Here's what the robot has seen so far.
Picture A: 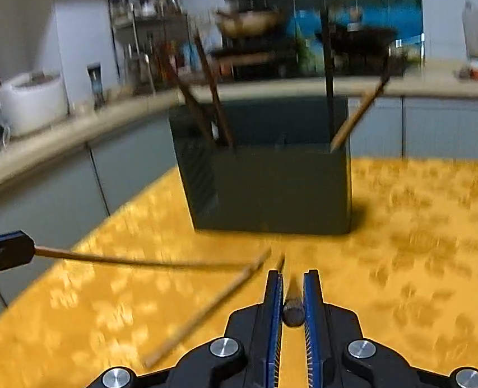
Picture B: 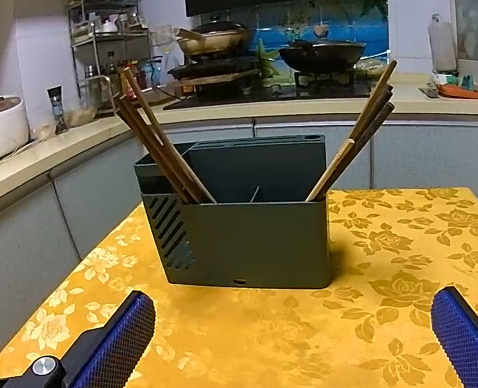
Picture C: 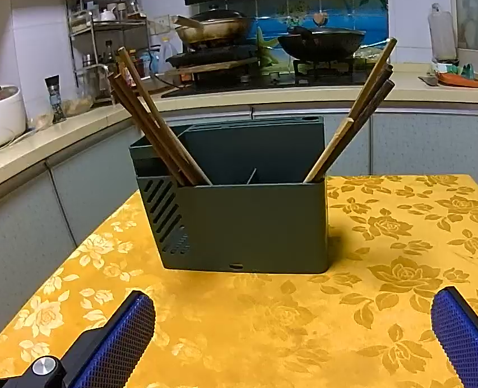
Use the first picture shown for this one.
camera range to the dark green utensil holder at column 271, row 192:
40 centimeters
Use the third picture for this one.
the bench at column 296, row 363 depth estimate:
27 centimeters
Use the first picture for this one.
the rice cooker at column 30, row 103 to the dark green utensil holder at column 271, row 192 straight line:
100 centimeters
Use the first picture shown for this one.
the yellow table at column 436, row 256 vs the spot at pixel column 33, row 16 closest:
the yellow table at column 436, row 256
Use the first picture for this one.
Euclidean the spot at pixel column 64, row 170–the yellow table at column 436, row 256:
87 centimeters
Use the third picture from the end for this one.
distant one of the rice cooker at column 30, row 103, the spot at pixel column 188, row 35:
the spot at pixel column 188, row 35
